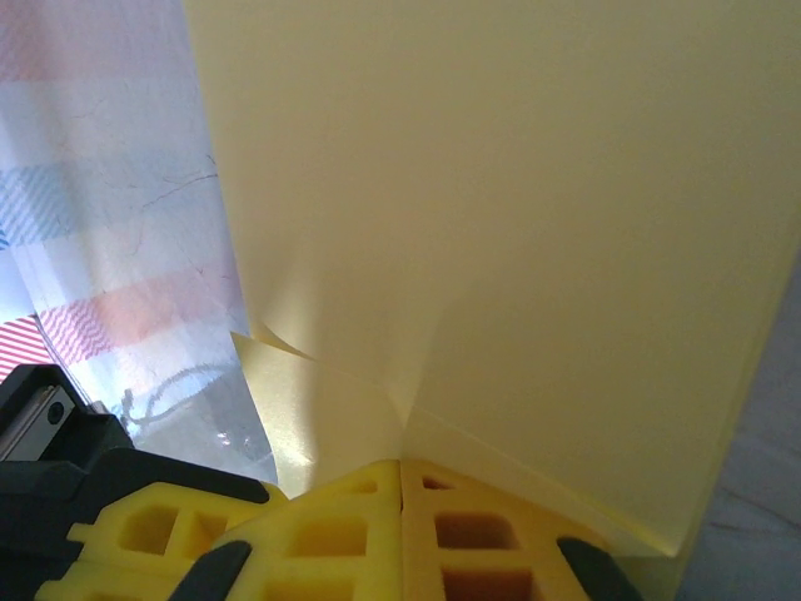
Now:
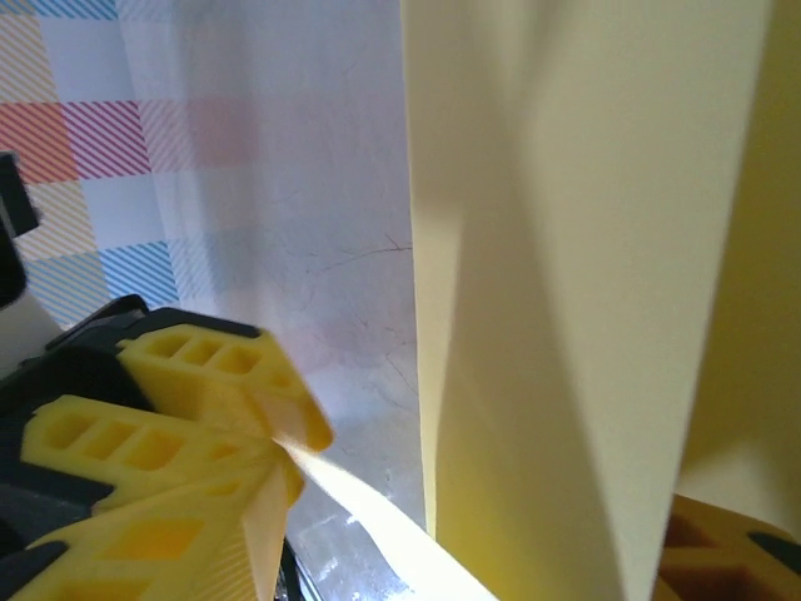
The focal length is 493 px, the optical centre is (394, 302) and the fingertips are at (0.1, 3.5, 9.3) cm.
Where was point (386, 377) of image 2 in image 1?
[229, 334]
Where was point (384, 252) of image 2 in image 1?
[208, 179]
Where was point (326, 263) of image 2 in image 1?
[148, 196]
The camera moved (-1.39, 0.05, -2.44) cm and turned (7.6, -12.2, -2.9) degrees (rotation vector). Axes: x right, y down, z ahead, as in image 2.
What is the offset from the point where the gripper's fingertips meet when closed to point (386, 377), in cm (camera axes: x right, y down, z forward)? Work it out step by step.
In image 1: (229, 334)
Lens distortion: small
Without the rotation = (229, 334) rotated by (-7.6, 12.2, 2.9) degrees = (335, 392)
Parallax in x = 335 − 386 = -51 px
Pixels from centre = 335 − 394 = -59 px
Depth = (focal length × move right − pixels from centre × move ahead) / parallax = (493 × (-1.39) − (-59) × (-2.44)) / (-51) = (-685.27 − 143.96) / (-51) = -829.23 / (-51) = 16.3 cm
Right of the camera = (x − centre x) × depth / focal length = (386 − 394) × 16.3 / 493 = -0.3 cm
Down from the camera = (y − centre y) × depth / focal length = (377 − 302) × 16.3 / 493 = 2.5 cm
From the fingertips = (right, down, depth) − fingertips = (-0.3, 2.5, 16.3) − (0.1, 3.5, 9.3) = (-0.4, -1.0, 7.0) cm
Between the fingers? no
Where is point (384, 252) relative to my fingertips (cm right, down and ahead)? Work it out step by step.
In image 1: (208, 179)
Lens distortion: small
Without the rotation = (208, 179) rotated by (-7.6, 12.2, 2.9) degrees = (328, 245)
Parallax in x = 328 − 384 = -56 px
Pixels from centre = 328 − 394 = -66 px
Depth = (focal length × move right − pixels from centre × move ahead) / parallax = (493 × (-1.39) − (-66) × (-2.44)) / (-56) = (-685.27 − 161.04) / (-56) = -846.31 / (-56) = 15.1 cm
Right of the camera = (x − centre x) × depth / focal length = (384 − 394) × 15.1 / 493 = -0.3 cm
Down from the camera = (y − centre y) × depth / focal length = (252 − 302) × 15.1 / 493 = -1.5 cm
From the fingertips = (right, down, depth) − fingertips = (-0.3, -1.5, 15.1) − (0.1, 3.5, 9.3) = (-0.4, -5.0, 5.8) cm
Between the fingers? no
